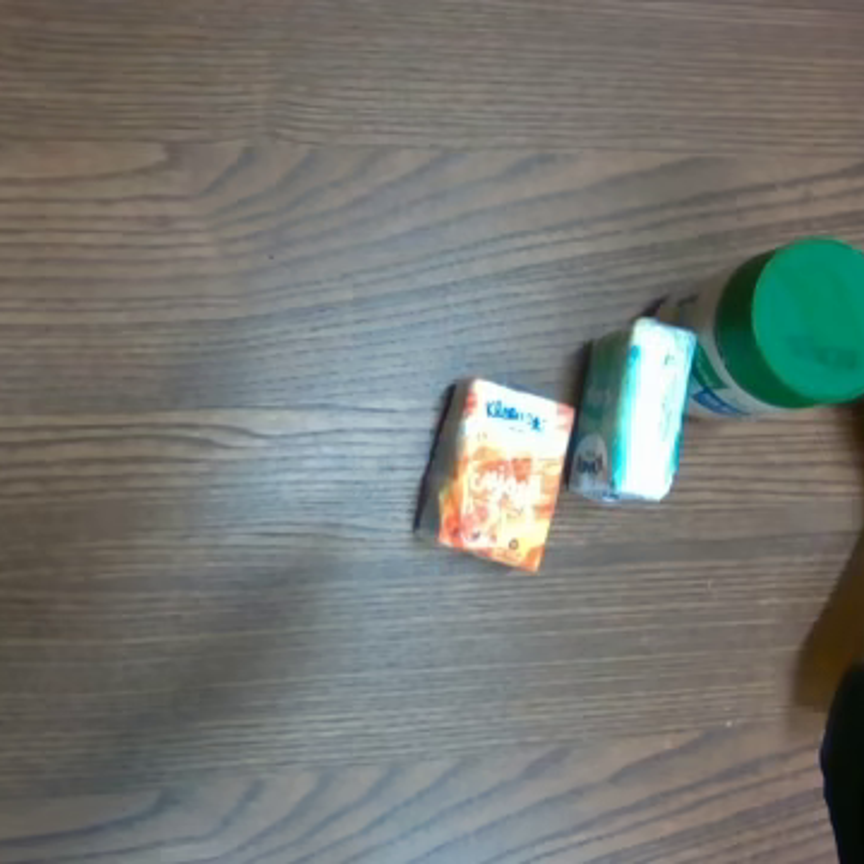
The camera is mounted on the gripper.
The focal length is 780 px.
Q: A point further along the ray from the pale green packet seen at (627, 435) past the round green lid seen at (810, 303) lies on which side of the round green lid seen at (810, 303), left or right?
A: Right
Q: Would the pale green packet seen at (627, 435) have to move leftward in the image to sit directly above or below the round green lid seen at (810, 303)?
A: No
